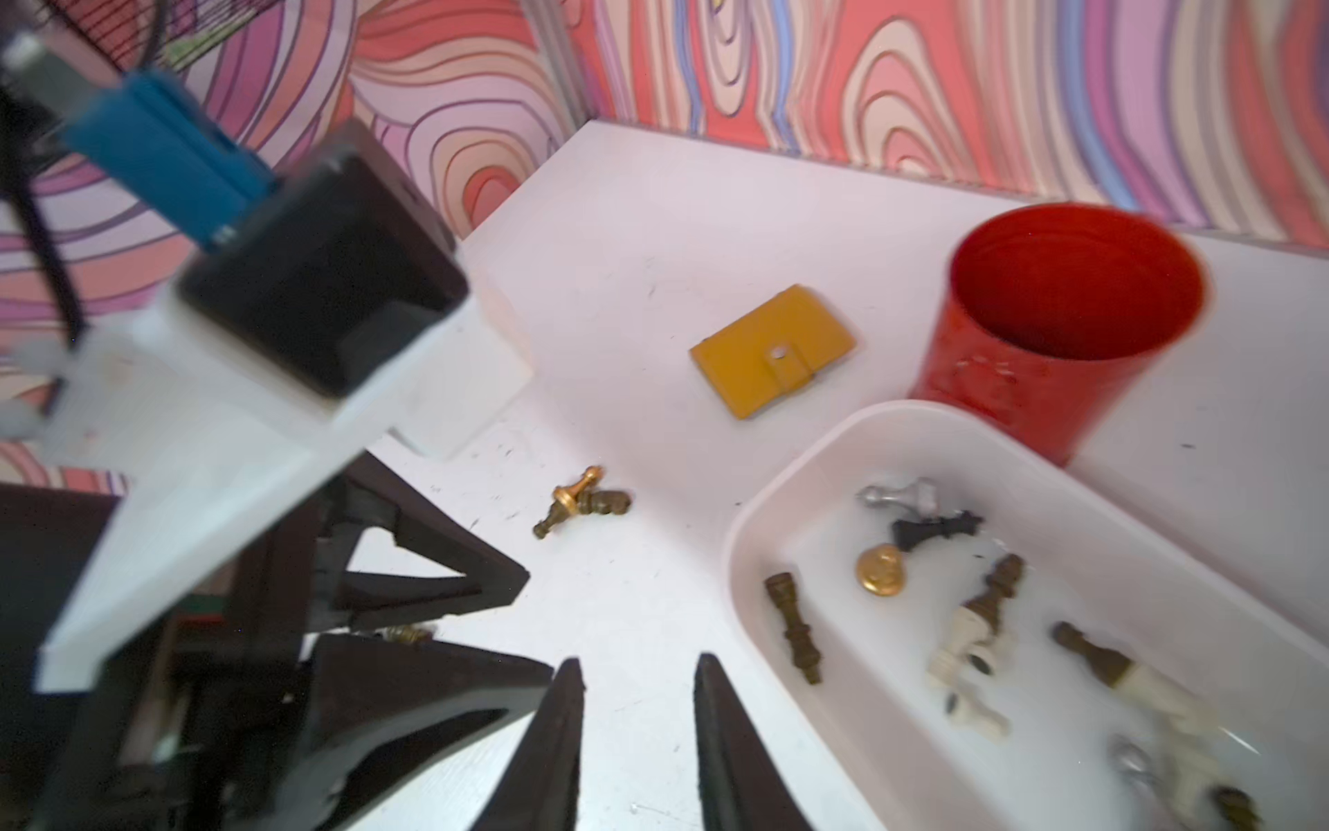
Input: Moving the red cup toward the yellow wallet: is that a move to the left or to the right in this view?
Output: left
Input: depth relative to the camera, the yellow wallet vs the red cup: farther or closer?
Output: farther
